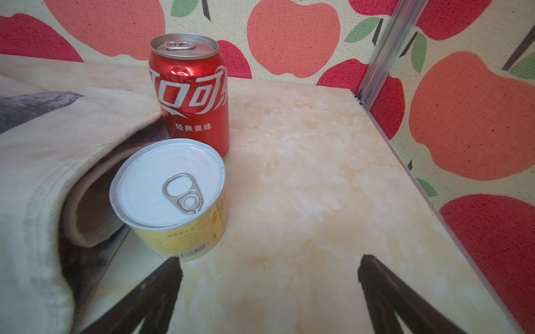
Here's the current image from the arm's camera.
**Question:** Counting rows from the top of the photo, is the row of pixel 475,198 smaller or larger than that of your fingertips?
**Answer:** smaller

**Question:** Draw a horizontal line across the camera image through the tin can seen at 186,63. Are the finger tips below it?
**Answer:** yes

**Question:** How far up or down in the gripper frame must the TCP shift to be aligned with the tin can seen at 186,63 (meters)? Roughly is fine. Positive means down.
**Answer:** -0.09

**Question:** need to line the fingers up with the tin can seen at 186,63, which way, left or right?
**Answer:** left

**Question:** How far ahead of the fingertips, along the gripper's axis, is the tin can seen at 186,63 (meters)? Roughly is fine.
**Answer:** 0.10

